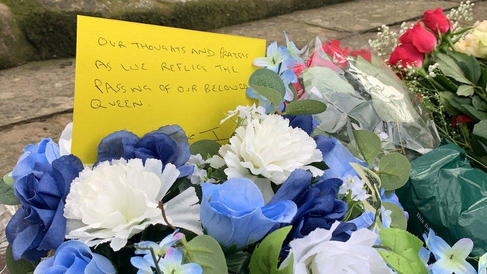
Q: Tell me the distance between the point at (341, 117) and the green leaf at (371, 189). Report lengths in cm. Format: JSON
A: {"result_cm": 13.9}
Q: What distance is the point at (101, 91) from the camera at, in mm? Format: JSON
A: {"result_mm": 494}
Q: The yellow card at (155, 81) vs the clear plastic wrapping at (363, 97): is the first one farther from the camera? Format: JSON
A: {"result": false}
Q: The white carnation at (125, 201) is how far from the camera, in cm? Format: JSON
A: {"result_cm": 42.3}
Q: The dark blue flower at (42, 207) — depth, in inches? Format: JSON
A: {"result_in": 17.6}
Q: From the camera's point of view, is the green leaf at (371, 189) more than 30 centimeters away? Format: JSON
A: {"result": true}
